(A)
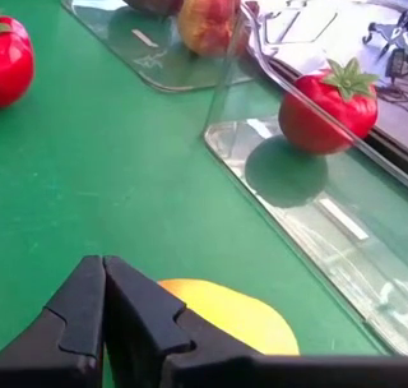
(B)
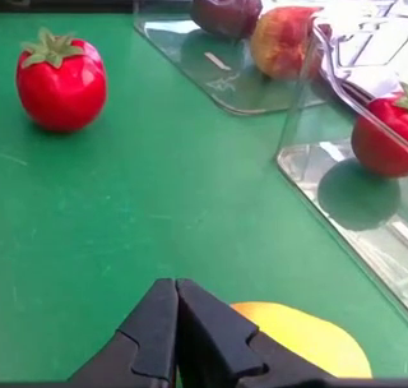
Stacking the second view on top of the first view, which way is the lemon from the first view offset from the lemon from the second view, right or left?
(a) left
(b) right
a
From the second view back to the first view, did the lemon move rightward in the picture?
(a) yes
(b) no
b
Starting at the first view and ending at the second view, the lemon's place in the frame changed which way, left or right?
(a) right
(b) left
a
